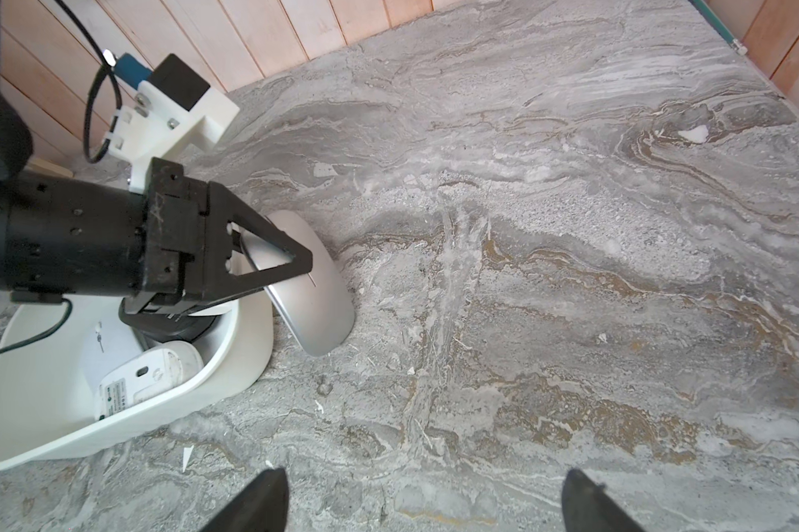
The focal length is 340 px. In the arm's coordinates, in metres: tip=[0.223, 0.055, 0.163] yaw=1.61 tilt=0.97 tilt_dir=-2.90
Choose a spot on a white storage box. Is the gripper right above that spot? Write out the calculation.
White storage box: pixel (37, 407)
Going straight down, the gripper lands at: (489, 484)
Offset right in the image ≈ -0.409 m
Offset up in the image ≈ 0.053 m
Image right, in the arm's axes = (cos(yaw), sin(yaw)) = (cos(1.61), sin(1.61)) = (-0.039, 0.999)
Image up, in the arm's axes = (-sin(yaw), cos(yaw)) = (-0.999, -0.039)
Move = offset right × image right + offset up × image up = -0.409 × (-0.039, 0.999) + 0.053 × (-0.999, -0.039) = (-0.037, -0.411) m
New position = tip + move = (0.223, 0.055) + (-0.037, -0.411) = (0.186, -0.356) m
Length of the move = √((-0.037)² + (-0.411)²) = 0.413 m
Lined up (within 0.02 m)? 0.413 ≥ 0.02, so no
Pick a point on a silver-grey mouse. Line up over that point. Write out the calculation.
Silver-grey mouse: pixel (312, 301)
Going straight down, the gripper lands at: (489, 484)
Offset right in the image ≈ -0.125 m
Offset up in the image ≈ 0.119 m
Image right, in the arm's axes = (cos(yaw), sin(yaw)) = (cos(1.61), sin(1.61)) = (-0.039, 0.999)
Image up, in the arm's axes = (-sin(yaw), cos(yaw)) = (-0.999, -0.039)
Move = offset right × image right + offset up × image up = -0.125 × (-0.039, 0.999) + 0.119 × (-0.999, -0.039) = (-0.114, -0.130) m
New position = tip + move = (0.223, 0.055) + (-0.114, -0.130) = (0.109, -0.075) m
Length of the move = √((-0.114)² + (-0.130)²) = 0.173 m
Already lined up (within 0.02 m)? 0.173 ≥ 0.02, so no
